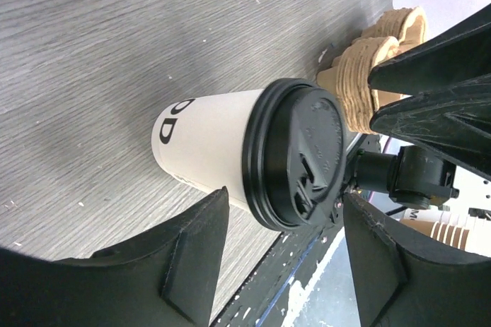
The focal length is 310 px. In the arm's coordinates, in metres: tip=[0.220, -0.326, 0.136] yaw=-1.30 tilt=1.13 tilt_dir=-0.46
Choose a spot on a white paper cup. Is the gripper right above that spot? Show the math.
White paper cup: pixel (243, 141)
Going straight down, the gripper lands at: (284, 195)
Offset right in the image ≈ -0.006 m
Offset up in the image ≈ 0.026 m
Image right, in the arm's axes = (cos(yaw), sin(yaw)) = (cos(-1.30), sin(-1.30)) = (0.267, -0.964)
Image up, in the arm's axes = (-sin(yaw), cos(yaw)) = (0.964, 0.267)
Move = offset right × image right + offset up × image up = -0.006 × (0.267, -0.964) + 0.026 × (0.964, 0.267) = (0.023, 0.013) m
Target = tip + move = (0.220, -0.326) + (0.023, 0.013) = (0.243, -0.313) m
Distance to move = √(0.023² + 0.013²) = 0.026 m
Lined up (within 0.02 m)? 0.026 ≥ 0.02, so no
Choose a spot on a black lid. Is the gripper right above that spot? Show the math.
Black lid: pixel (295, 141)
Going straight down, the gripper lands at: (284, 195)
Offset right in the image ≈ 0.006 m
Offset up in the image ≈ 0.026 m
Image right, in the arm's axes = (cos(yaw), sin(yaw)) = (cos(-1.30), sin(-1.30)) = (0.267, -0.964)
Image up, in the arm's axes = (-sin(yaw), cos(yaw)) = (0.964, 0.267)
Move = offset right × image right + offset up × image up = 0.006 × (0.267, -0.964) + 0.026 × (0.964, 0.267) = (0.027, 0.001) m
Target = tip + move = (0.220, -0.326) + (0.027, 0.001) = (0.247, -0.325) m
Distance to move = √(0.027² + 0.001²) = 0.027 m
Lined up (within 0.02 m)? 0.027 ≥ 0.02, so no
